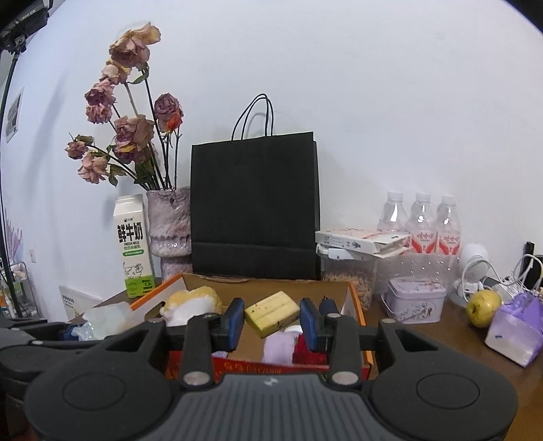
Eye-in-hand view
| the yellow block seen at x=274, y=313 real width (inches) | 0.8 |
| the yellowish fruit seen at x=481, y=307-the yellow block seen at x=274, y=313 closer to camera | yellow block |
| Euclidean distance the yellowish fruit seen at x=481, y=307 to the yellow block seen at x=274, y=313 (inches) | 15.8 |
